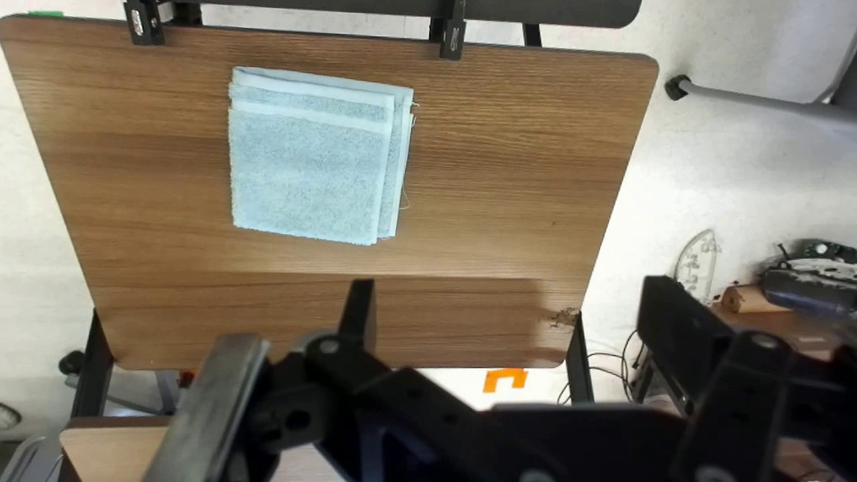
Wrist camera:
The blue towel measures seventeen centimetres across.
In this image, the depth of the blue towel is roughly forty-nine centimetres.
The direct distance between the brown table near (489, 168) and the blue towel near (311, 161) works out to nineteen centimetres.
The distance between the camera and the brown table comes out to fifty-three centimetres.
